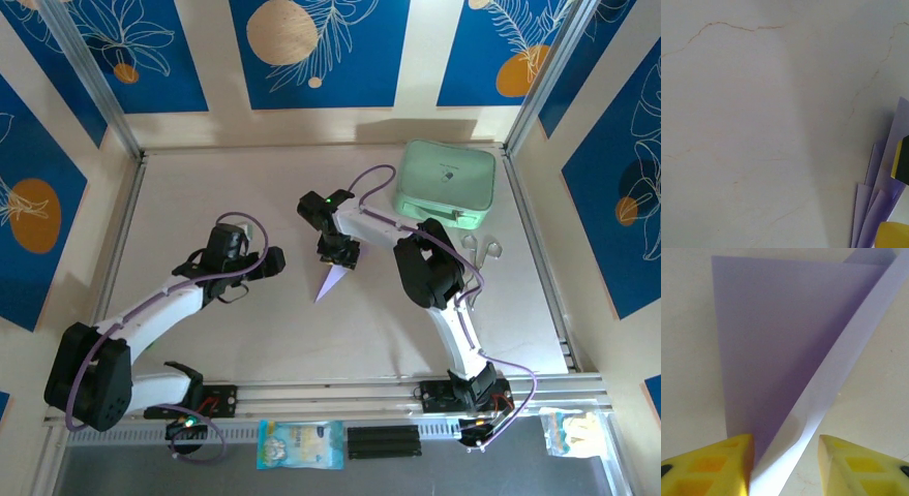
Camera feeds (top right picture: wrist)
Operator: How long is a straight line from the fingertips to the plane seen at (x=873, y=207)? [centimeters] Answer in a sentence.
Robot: From the end effector fingertips to the plane seen at (x=873, y=207) it is 18.4cm.
